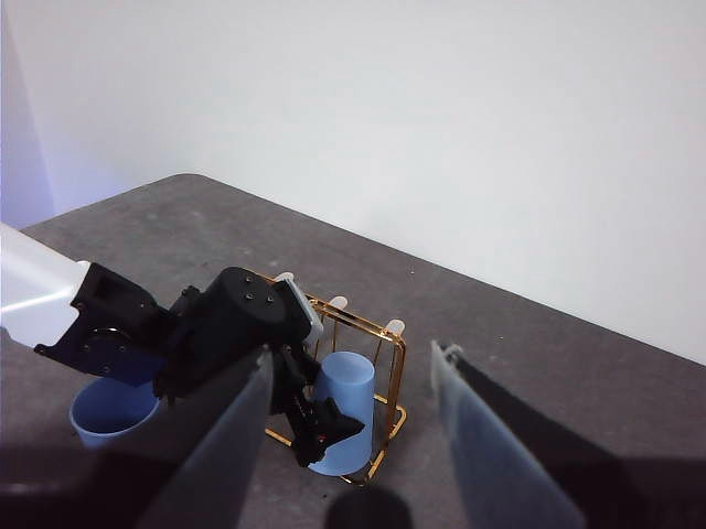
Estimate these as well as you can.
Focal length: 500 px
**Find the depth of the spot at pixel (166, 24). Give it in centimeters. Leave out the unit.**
100.2

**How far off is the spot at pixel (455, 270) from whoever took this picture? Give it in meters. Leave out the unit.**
0.942

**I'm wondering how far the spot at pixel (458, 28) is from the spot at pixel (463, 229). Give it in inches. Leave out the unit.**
13.0

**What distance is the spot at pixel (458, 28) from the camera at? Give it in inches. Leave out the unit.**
29.1

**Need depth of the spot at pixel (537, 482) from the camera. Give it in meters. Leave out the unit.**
0.077

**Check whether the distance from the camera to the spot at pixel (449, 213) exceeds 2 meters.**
No.

